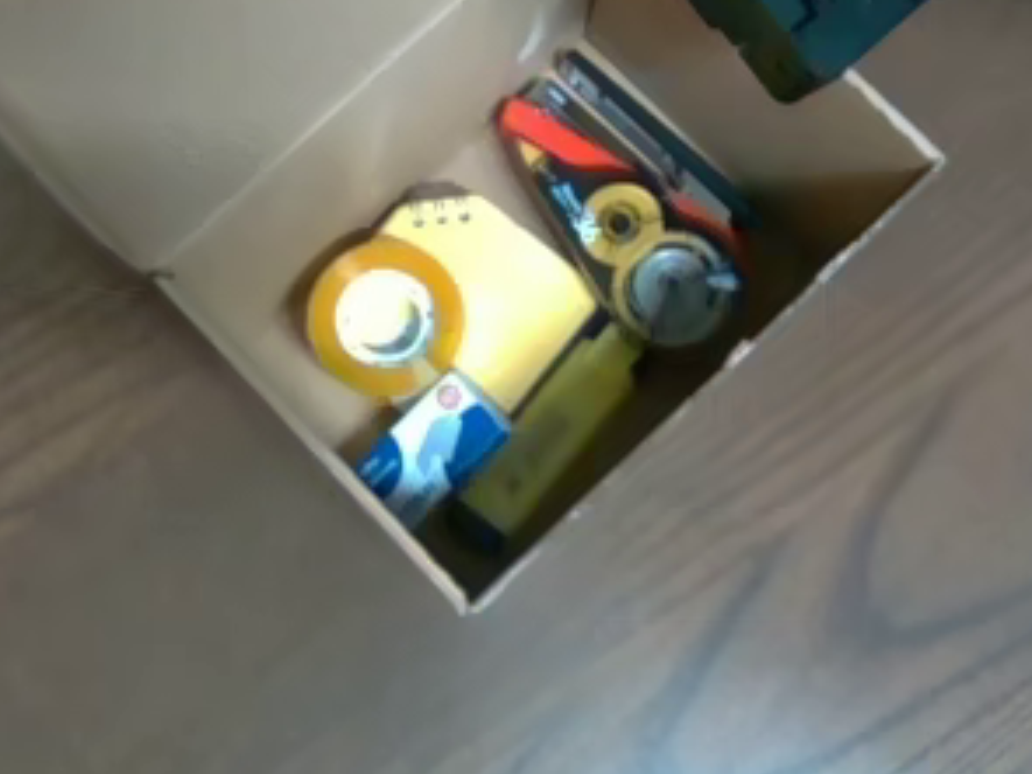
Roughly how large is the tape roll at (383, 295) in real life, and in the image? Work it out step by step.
True size ≈ 5.5 cm
Edge pixels: (315, 283), (456, 353)
Size in pixels = √((456 − 315)² + (353 − 283)²) = 157 px
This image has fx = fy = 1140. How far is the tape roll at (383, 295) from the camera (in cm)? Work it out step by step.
Depth = focal length × true size ÷ size in pixels = 1140 × 5.5 ÷ 157 = 39.9 cm
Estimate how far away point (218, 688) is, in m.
0.42
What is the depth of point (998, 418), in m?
0.41
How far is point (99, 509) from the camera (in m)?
0.43
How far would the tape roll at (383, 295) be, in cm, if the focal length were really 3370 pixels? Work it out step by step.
Depth = focal length × true size ÷ size in pixels = 3370 × 5.5 ÷ 157 = 118.1 cm
